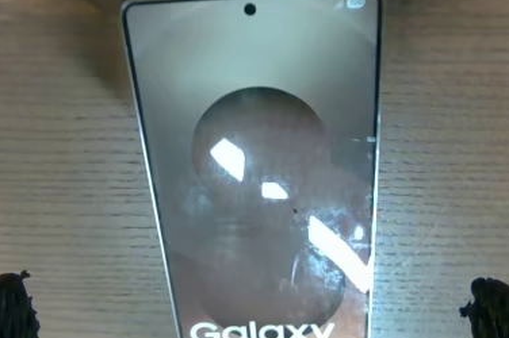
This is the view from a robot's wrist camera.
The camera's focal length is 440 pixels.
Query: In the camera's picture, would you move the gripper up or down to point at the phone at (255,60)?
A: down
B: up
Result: B
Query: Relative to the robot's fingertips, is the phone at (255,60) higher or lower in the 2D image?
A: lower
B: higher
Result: B
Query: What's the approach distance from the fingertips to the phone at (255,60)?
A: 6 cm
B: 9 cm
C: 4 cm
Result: A
